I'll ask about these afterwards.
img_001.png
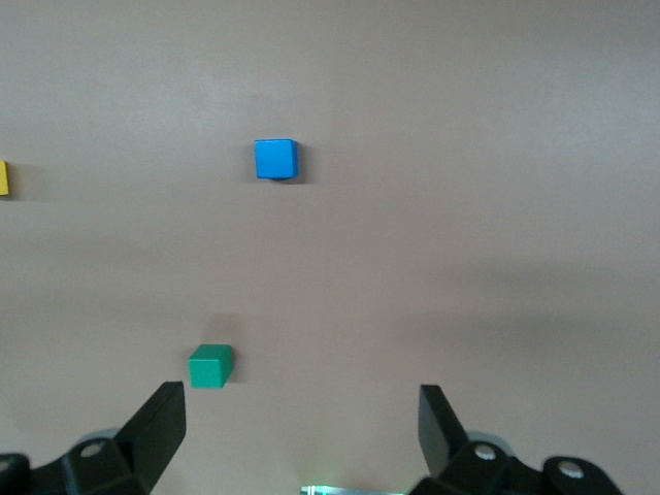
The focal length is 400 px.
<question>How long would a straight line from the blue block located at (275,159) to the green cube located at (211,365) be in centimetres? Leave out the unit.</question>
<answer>32.2</answer>
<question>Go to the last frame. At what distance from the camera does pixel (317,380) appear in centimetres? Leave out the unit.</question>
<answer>65.0</answer>
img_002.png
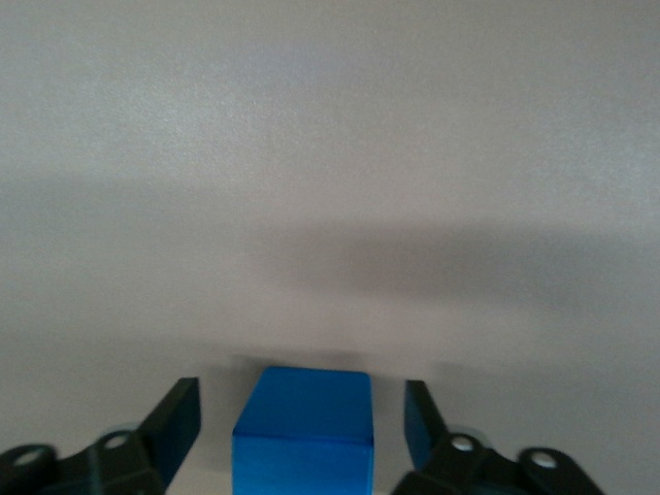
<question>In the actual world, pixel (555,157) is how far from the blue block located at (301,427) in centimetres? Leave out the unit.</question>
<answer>15.1</answer>
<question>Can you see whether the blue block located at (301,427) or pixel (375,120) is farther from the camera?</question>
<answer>pixel (375,120)</answer>
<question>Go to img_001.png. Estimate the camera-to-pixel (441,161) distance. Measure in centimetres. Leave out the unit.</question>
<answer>56.4</answer>
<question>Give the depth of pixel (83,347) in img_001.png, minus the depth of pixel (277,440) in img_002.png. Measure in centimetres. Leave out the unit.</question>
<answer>52.0</answer>
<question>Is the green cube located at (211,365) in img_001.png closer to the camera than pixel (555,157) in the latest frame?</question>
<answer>No.</answer>
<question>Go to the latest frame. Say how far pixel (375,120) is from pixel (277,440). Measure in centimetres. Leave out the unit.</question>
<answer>13.2</answer>
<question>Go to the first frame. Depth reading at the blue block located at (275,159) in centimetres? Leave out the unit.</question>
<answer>52.9</answer>
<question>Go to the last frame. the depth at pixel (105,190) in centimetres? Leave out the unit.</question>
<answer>18.3</answer>
